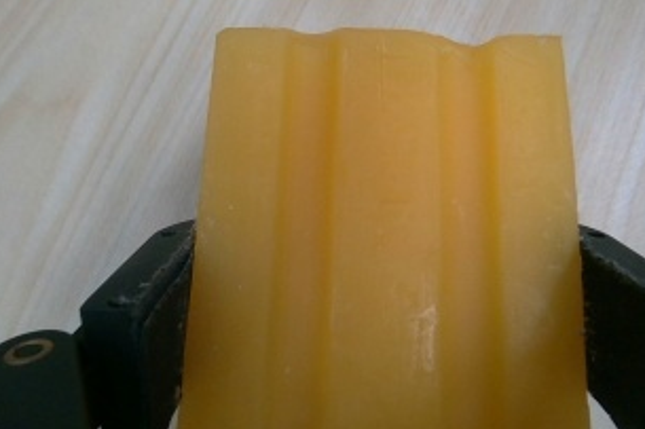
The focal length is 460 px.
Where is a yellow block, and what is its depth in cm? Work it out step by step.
Pixel: (385, 347)
Opposite edges: (197, 250), (576, 250)
Apparent size = 576 − 197 = 379 px
True size ≈ 6.4 cm
Distance from the camera = focal length × true size / apparent size = 460 × 6.4 / 379 = 7.8 cm
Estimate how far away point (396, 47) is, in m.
0.083
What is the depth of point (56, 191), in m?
0.132
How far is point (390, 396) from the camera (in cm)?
7.3
